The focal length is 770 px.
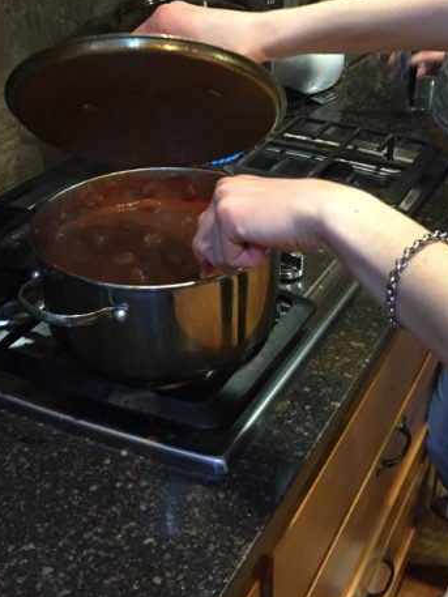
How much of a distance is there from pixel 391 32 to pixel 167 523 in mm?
610

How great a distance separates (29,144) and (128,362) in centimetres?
54

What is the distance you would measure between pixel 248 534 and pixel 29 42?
78cm

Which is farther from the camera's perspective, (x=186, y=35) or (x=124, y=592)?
(x=186, y=35)

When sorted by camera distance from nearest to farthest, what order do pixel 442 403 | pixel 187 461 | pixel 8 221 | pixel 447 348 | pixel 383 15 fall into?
pixel 447 348, pixel 187 461, pixel 383 15, pixel 8 221, pixel 442 403

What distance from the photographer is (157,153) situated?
0.91 m

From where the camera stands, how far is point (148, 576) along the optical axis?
615mm

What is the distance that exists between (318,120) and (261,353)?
2.37ft

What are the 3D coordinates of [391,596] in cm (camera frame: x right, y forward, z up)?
(32, 151, -58)

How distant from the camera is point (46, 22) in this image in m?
1.12

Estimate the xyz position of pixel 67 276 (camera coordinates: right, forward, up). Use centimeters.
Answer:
(-14, 72, 2)

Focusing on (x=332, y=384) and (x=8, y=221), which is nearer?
(x=332, y=384)

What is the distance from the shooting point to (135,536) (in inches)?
25.5

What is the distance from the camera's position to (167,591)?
605 mm

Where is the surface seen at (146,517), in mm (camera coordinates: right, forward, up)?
(-64, 663, -184)

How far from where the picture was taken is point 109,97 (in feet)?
2.86

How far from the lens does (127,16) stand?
1176 millimetres

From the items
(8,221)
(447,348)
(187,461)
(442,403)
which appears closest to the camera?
(447,348)

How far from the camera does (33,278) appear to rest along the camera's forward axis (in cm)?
85

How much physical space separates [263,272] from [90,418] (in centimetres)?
22

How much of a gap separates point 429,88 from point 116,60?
2.69ft

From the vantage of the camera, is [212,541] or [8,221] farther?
[8,221]

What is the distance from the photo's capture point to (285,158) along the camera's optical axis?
1.27 meters
